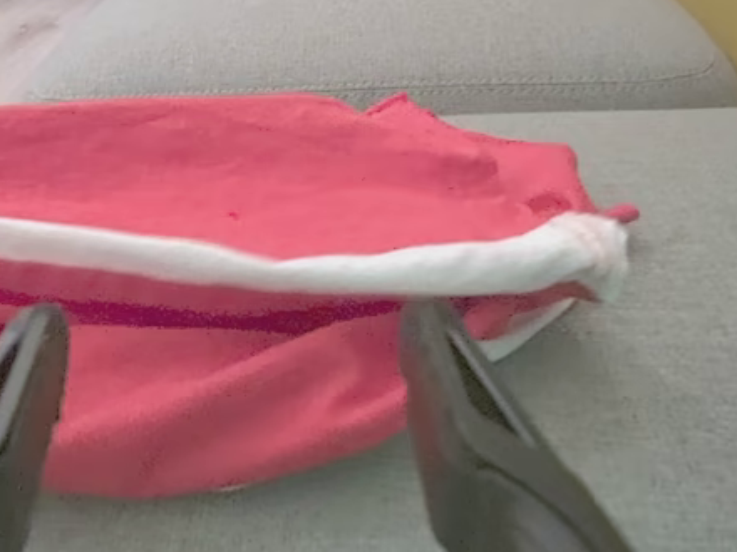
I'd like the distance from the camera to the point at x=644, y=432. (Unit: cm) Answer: 23.1
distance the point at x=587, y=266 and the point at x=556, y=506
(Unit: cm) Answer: 16.4
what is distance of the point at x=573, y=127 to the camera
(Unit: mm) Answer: 422
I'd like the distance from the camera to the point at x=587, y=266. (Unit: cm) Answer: 23.7
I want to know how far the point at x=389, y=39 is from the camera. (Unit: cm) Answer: 61.9
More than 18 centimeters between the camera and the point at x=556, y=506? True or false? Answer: False
